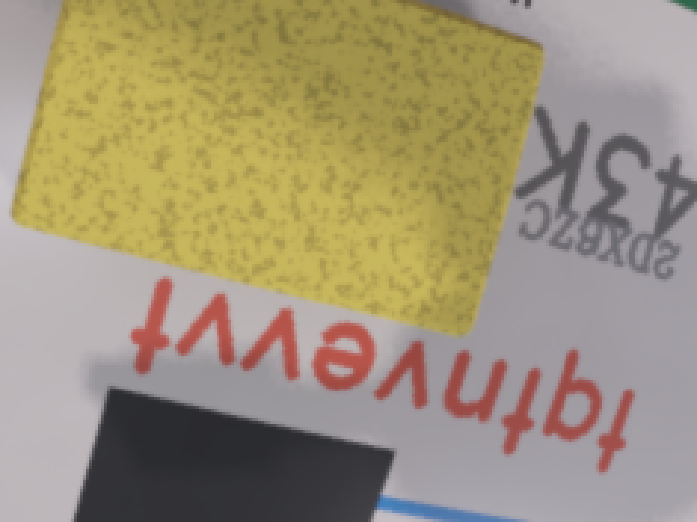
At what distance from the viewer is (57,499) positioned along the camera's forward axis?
217 millimetres

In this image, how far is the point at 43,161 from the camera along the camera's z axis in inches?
6.89

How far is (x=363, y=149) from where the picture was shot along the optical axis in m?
0.19

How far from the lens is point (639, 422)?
0.834 feet

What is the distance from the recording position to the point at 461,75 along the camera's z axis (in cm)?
19.4

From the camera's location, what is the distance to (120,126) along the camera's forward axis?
0.583 ft

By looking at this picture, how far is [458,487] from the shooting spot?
0.24 meters

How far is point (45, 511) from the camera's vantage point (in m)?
0.22

